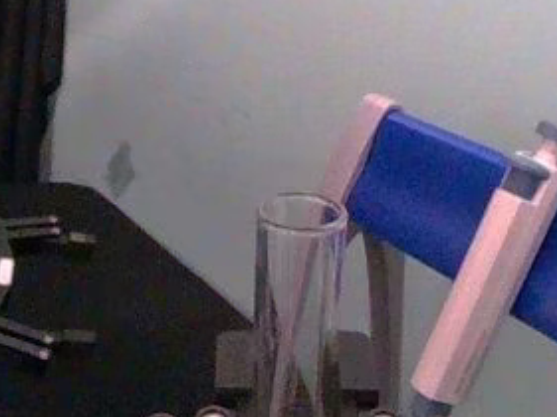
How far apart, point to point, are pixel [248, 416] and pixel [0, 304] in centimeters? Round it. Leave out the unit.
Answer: 35
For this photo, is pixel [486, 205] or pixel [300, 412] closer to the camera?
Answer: pixel [300, 412]
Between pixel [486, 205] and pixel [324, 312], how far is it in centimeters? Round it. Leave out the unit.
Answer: 27
